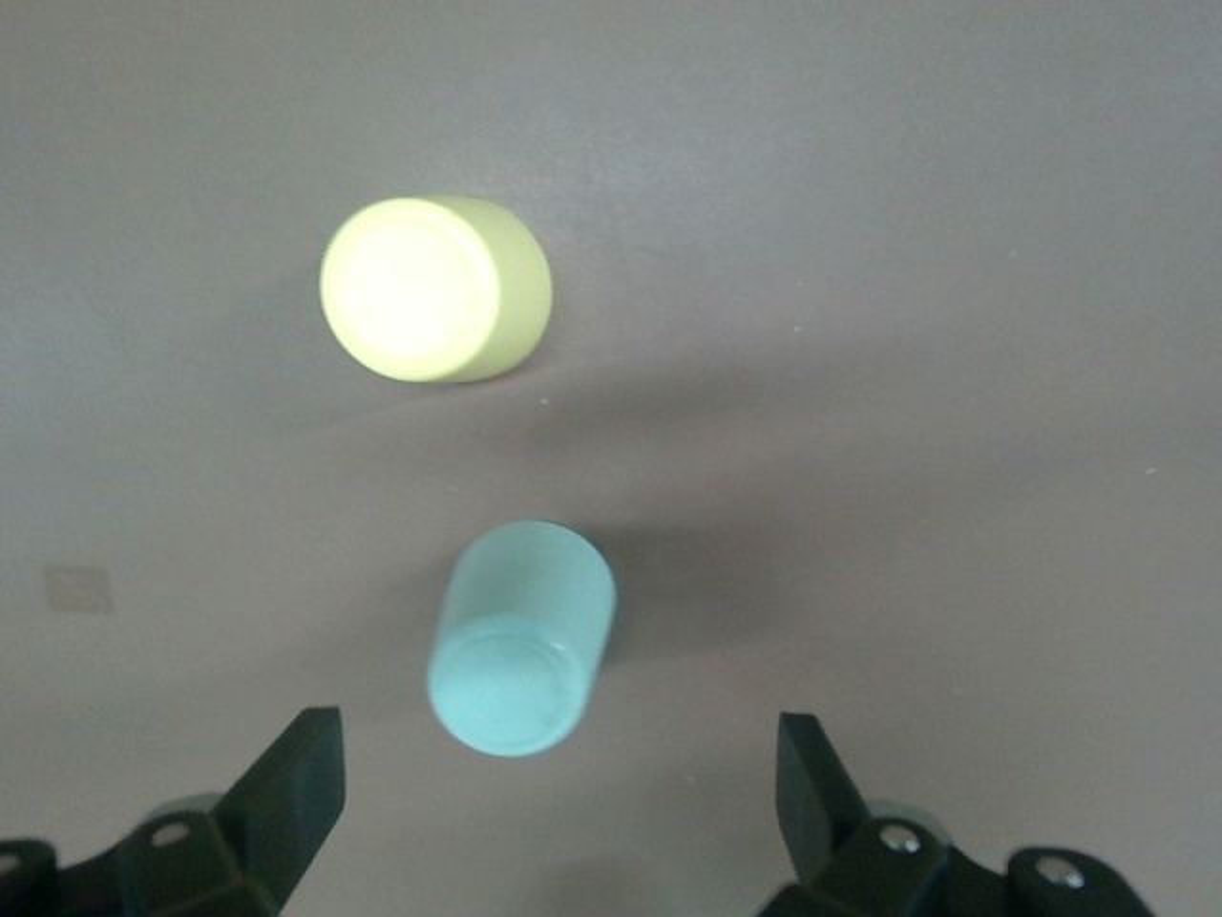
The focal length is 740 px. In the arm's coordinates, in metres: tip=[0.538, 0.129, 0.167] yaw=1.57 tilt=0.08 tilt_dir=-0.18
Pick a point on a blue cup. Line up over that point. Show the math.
Blue cup: pixel (527, 610)
Where the gripper would land: (593, 519)
Offset right in the picture ≈ -0.021 m
Offset up in the picture ≈ -0.014 m
Picture right, in the arm's axes = (cos(yaw), sin(yaw)) = (cos(1.57), sin(1.57)) = (0.001, 1.000)
Picture up, in the arm's axes = (-sin(yaw), cos(yaw)) = (-1.000, 0.001)
Move = offset right * picture right + offset up * picture up = -0.021 * (0.001, 1.000) + (-0.014) * (-1.000, 0.001) = (0.014, -0.021) m
Target = tip + move = (0.538, 0.129) + (0.014, -0.021) = (0.552, 0.108) m
Length of the move = sqrt(0.014^2 + (-0.021)^2) = 0.025 m
Already lined up (within 0.02 m)? 0.025 >= 0.02, so no
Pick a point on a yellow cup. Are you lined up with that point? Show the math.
Yellow cup: pixel (434, 285)
Where the gripper would land: (593, 519)
Offset right in the picture ≈ -0.044 m
Offset up in the picture ≈ 0.100 m
Picture right, in the arm's axes = (cos(yaw), sin(yaw)) = (cos(1.57), sin(1.57)) = (0.001, 1.000)
Picture up, in the arm's axes = (-sin(yaw), cos(yaw)) = (-1.000, 0.001)
Move = offset right * picture right + offset up * picture up = -0.044 * (0.001, 1.000) + 0.100 * (-1.000, 0.001) = (-0.100, -0.044) m
Target = tip + move = (0.538, 0.129) + (-0.100, -0.044) = (0.438, 0.085) m
Length of the move = sqrt((-0.100)^2 + (-0.044)^2) = 0.109 m
Lined up (within 0.02 m)? 0.109 >= 0.02, so no
